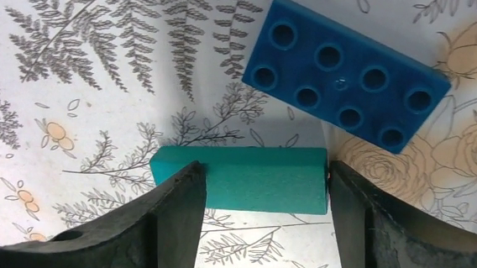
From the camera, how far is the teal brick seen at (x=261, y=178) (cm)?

14.7 centimetres.

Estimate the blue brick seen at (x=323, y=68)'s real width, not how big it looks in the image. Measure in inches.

1.2 inches.

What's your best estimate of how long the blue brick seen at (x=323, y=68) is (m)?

0.062 metres.

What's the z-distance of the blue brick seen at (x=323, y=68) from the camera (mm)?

117 millimetres.

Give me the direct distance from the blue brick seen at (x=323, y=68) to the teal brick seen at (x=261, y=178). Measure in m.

0.054 metres.

